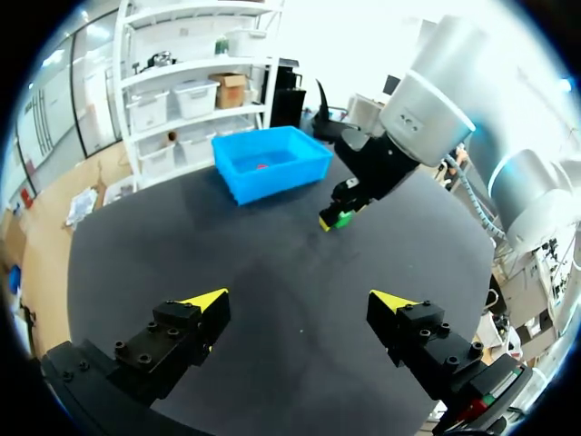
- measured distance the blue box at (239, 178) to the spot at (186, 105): 111.2 cm
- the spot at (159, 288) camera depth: 21.3 cm
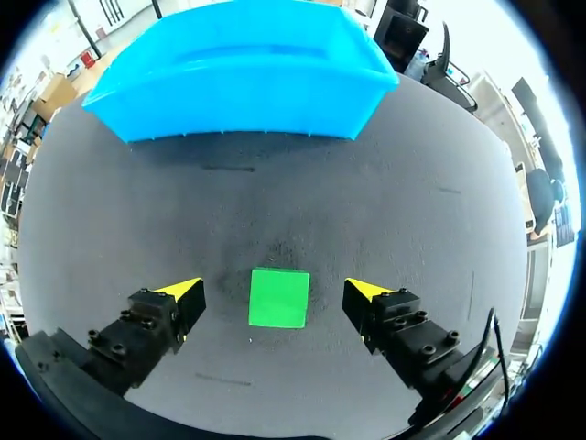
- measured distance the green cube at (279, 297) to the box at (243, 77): 11.7 cm
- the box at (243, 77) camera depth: 8.6 cm
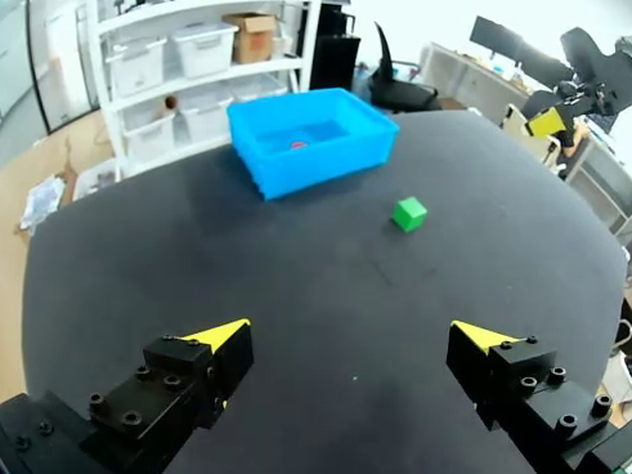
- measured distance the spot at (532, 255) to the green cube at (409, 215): 23.9 cm
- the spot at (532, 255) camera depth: 33.9 cm
